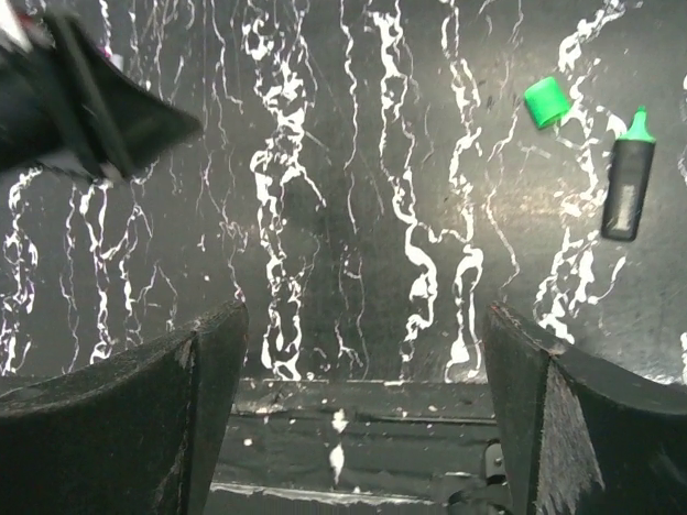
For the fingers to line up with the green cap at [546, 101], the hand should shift 13.5 cm right.
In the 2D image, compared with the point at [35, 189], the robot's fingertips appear lower.
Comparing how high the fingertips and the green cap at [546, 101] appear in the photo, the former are lower.
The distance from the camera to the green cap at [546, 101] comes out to 37.0 cm.
